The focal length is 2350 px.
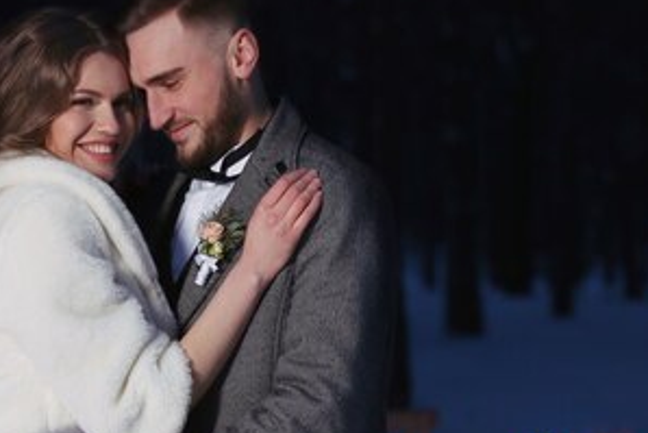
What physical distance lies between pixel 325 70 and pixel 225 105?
38998 millimetres

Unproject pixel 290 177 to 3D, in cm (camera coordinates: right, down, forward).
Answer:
(-6, -7, 416)

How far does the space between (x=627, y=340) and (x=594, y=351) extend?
7.38 ft

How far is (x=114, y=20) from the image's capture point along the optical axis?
443cm

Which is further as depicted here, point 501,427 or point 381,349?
point 501,427

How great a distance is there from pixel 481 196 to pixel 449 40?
71.5 feet

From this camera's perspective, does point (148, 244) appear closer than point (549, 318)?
Yes

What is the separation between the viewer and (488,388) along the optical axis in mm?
20982

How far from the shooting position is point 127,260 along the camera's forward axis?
4257mm

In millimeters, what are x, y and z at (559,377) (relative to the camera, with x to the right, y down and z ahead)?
(2222, 1516, 22119)

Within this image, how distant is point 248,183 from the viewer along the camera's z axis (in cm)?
429

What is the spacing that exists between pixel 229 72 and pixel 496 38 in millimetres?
25995

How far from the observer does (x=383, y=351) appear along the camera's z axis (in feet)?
13.7

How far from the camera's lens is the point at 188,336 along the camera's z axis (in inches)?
163

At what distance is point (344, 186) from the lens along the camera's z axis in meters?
4.20

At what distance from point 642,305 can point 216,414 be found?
35.3 m

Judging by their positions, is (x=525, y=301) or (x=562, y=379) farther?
(x=525, y=301)

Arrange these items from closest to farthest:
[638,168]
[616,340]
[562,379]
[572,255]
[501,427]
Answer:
[501,427] < [562,379] < [616,340] < [572,255] < [638,168]

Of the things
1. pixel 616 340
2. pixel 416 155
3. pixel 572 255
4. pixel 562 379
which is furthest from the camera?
pixel 416 155

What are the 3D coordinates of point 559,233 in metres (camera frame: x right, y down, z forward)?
(3.24, 0.24, 32.21)

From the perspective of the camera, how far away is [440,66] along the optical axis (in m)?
30.5

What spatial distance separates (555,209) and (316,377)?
3221cm

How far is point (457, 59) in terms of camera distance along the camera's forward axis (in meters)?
27.0
